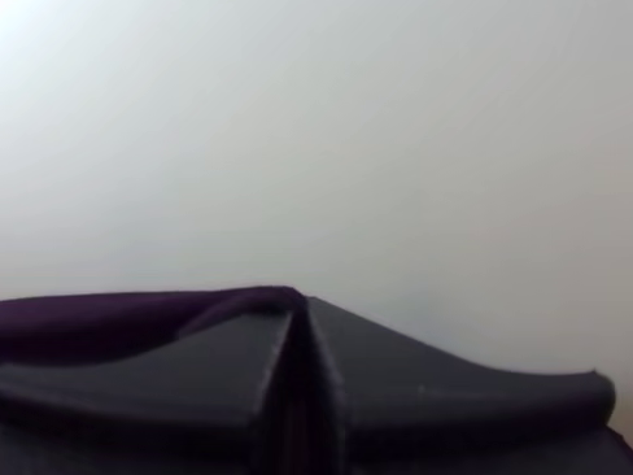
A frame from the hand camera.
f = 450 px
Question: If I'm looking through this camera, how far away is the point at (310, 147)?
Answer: Looks like 0.652 meters.

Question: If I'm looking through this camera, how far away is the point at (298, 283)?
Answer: Looks like 0.715 meters.

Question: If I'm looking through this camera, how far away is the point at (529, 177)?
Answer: Looks like 0.627 meters.

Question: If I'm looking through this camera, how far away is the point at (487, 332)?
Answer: Looks like 0.709 meters.

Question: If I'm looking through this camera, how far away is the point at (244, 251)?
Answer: Looks like 0.711 meters.

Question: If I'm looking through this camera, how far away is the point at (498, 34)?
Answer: Looks like 0.567 meters.

